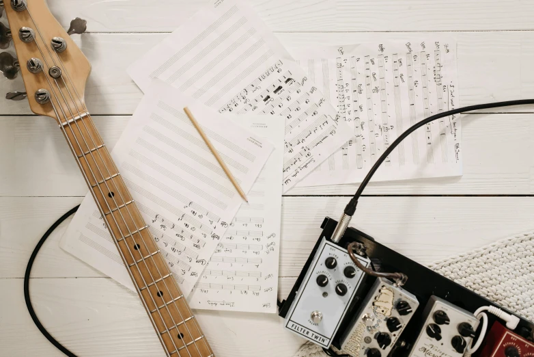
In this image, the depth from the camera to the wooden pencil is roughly 77.1 cm.
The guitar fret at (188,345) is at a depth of 73.3 cm.
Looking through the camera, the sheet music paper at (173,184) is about 77.8 cm away.
